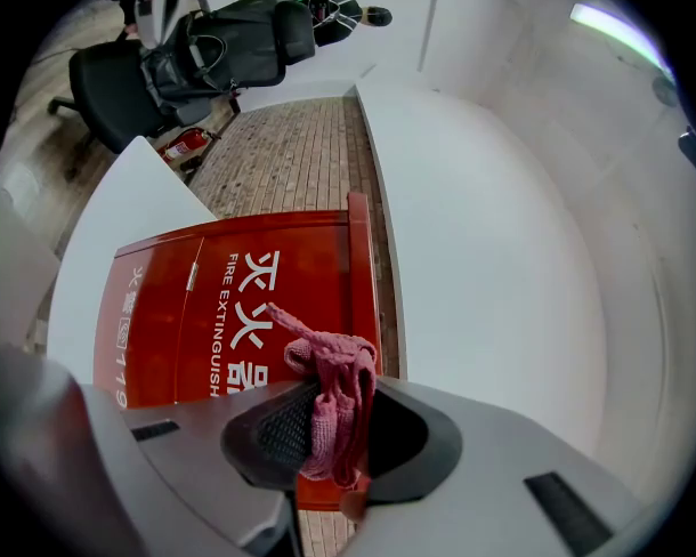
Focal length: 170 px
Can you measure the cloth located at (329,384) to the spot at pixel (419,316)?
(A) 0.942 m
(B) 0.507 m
B
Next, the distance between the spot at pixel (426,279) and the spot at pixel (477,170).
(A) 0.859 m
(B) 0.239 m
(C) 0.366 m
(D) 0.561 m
A
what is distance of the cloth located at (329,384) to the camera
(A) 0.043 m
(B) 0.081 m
B
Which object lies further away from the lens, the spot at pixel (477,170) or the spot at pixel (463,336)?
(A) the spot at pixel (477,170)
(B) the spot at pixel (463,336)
A
